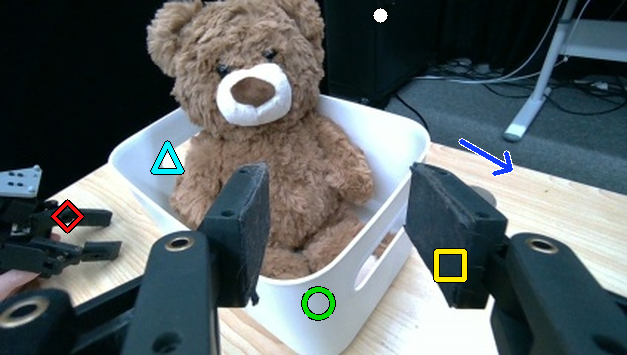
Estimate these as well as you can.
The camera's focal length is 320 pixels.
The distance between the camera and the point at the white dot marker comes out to 139.4 cm.
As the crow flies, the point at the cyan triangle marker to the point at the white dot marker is 120.0 cm.
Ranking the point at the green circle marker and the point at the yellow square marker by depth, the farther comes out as the point at the green circle marker.
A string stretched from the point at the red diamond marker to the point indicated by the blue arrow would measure 57.8 cm.
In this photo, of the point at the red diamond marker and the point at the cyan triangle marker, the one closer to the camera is the point at the red diamond marker.
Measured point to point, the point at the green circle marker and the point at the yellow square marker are 13.2 cm apart.
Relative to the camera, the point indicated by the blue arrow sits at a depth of 41.2 cm.
